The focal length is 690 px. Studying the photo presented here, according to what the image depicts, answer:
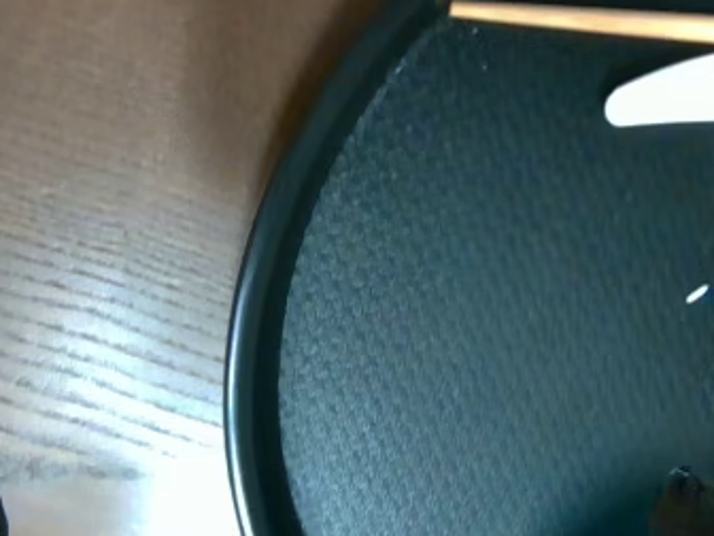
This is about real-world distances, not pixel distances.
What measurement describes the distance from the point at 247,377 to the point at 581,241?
0.114 meters

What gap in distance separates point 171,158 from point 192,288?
41 millimetres

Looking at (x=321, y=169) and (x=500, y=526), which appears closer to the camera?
(x=321, y=169)

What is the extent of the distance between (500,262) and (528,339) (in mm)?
28

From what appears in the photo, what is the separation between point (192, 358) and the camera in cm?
22.0

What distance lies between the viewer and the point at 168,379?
220 millimetres

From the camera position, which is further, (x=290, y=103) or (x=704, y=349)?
(x=704, y=349)

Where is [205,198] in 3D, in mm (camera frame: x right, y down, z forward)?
(-47, -21, 209)

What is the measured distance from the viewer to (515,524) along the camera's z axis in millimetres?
244

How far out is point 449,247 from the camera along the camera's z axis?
219 mm

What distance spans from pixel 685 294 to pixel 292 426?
13.8cm

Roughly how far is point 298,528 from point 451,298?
92 mm

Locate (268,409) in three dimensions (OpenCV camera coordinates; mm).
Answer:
(-28, 44, 217)

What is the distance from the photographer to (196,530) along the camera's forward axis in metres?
0.233

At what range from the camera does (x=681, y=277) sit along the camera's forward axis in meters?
0.232

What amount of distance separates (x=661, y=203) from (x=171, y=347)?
0.164 m

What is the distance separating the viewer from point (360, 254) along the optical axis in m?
0.215

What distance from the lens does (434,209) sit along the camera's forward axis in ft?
0.707

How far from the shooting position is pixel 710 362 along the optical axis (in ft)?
0.789

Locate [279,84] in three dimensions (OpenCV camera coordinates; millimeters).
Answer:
(-23, -55, 205)
